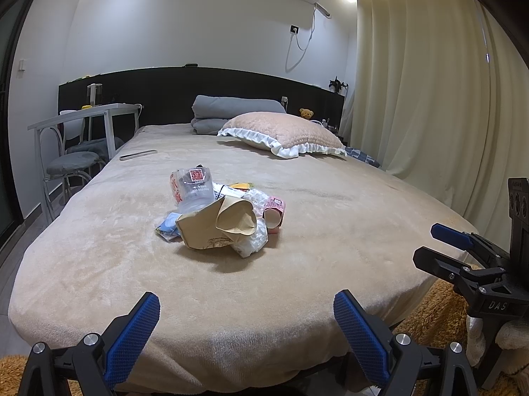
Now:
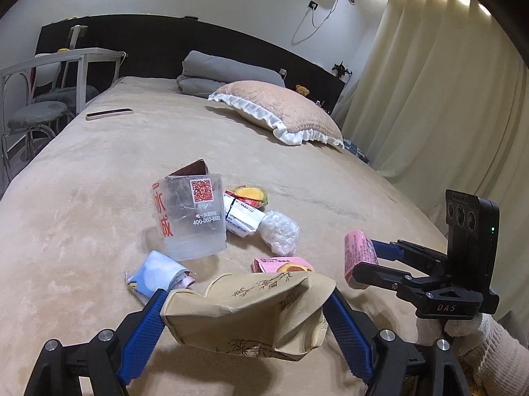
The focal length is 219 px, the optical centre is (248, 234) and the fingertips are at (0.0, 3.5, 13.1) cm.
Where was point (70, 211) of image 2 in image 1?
[120, 206]
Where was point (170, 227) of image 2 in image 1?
[180, 196]
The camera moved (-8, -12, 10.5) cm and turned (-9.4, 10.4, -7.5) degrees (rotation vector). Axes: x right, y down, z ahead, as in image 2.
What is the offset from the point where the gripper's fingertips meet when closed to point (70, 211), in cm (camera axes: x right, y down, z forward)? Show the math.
Match in image 1: (120, 206)
Lens distortion: too large to triangulate
Depth by eye: about 20.0 cm
Right of the camera: about -21.6 cm
Down from the camera: about -2.9 cm
Offset = (right, down, depth) - fingertips = (-21.6, -2.9, 20.0) - (0.0, 3.5, 13.1) = (-21.6, -6.4, 6.9) cm
Between the fingers? no
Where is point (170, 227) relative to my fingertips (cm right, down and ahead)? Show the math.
Match in image 1: (180, 196)
Lens distortion: small
Corrected for the turn = (180, 196) rotated by (9.4, -10.4, 7.5) degrees = (138, 140)
Parallax in y = 140 - 227 = -87 px
Pixels from centre = 140 - 234 = -94 px
Depth = (focal length * move down - pixels from centre * move ahead) / parallax = (219 * (-12) - (-94) * 10.5) / (-87) = (-2628 - (-987)) / (-87) = -1641 / (-87) = 18.9 cm
Right of the camera: about -7.0 cm
Down from the camera: about -0.6 cm
Offset = (right, down, depth) - fingertips = (-7.0, -0.6, 18.9) - (0.0, 3.5, 13.1) = (-7.0, -4.1, 5.8) cm
Between the fingers? no
